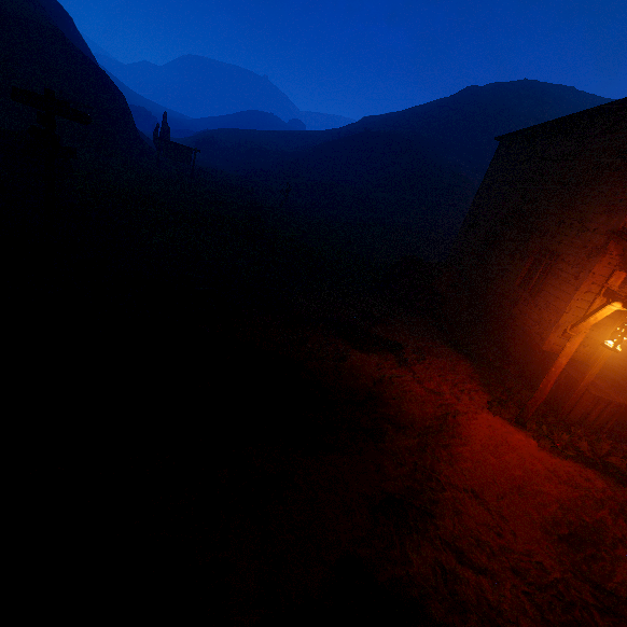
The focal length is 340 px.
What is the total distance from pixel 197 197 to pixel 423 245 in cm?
1517

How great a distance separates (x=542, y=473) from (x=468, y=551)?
2.76m

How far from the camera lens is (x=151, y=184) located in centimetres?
1886

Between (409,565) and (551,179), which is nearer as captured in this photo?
(409,565)

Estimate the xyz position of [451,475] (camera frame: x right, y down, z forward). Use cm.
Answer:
(206, 242, 526)

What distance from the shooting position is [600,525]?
528cm

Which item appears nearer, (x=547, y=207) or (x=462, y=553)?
(x=462, y=553)

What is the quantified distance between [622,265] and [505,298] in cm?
348

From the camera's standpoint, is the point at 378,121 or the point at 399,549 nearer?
the point at 399,549

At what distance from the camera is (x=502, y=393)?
8374 mm

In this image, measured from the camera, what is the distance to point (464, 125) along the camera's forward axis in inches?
1886

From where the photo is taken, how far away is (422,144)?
4149cm

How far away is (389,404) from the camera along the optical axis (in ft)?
21.2

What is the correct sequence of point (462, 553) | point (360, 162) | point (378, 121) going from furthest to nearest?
point (378, 121), point (360, 162), point (462, 553)

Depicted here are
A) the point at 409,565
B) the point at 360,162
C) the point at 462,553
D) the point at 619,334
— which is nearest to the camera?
the point at 409,565

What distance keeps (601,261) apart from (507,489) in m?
6.08

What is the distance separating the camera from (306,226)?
21.7 meters

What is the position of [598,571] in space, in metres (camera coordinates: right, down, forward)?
(3.58, 3.24, 4.49)

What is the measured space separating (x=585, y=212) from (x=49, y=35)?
34352 mm

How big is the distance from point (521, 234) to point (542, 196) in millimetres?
1263

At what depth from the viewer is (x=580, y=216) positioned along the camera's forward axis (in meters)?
9.31

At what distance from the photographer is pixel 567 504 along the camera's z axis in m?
5.46

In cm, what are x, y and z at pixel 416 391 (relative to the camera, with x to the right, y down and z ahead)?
(211, 161, 720)
